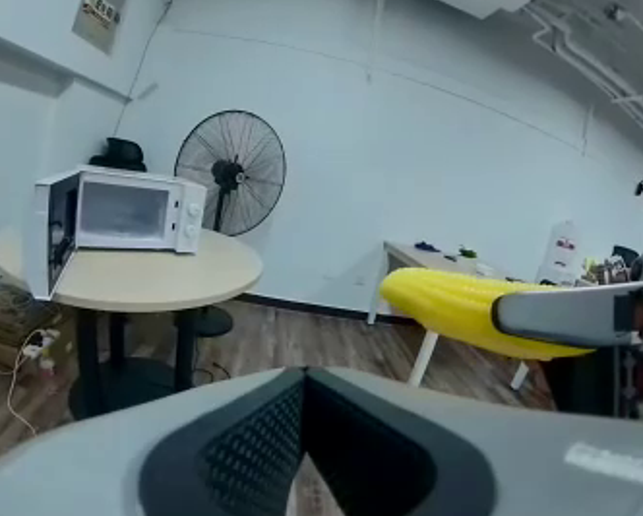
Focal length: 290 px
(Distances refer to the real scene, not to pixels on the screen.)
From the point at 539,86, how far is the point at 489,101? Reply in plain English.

I get 2.4 feet.

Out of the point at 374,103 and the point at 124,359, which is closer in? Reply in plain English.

The point at 124,359 is closest.

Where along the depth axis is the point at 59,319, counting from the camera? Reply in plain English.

4.0 feet, roughly.

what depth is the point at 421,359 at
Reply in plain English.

5.7 feet, roughly.

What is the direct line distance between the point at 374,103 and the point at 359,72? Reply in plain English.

~0.9 feet

